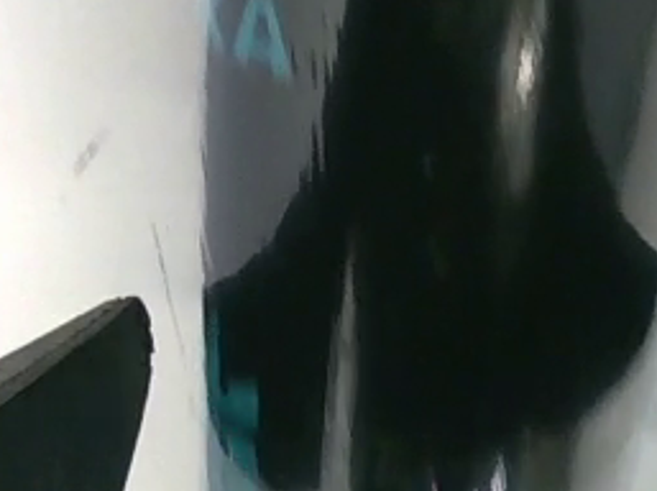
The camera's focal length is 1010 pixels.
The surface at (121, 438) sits 0.15 m from the camera.
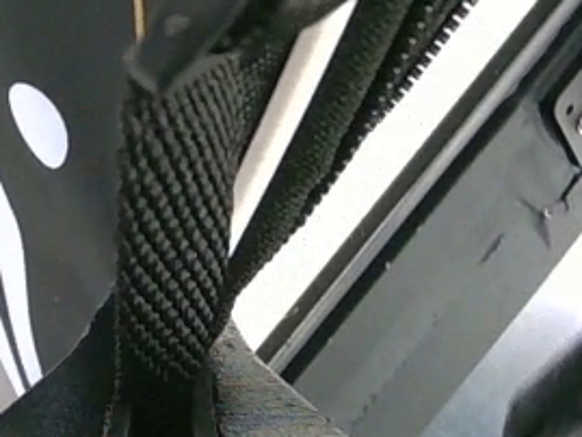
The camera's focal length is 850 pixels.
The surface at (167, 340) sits 0.10 m from the camera.
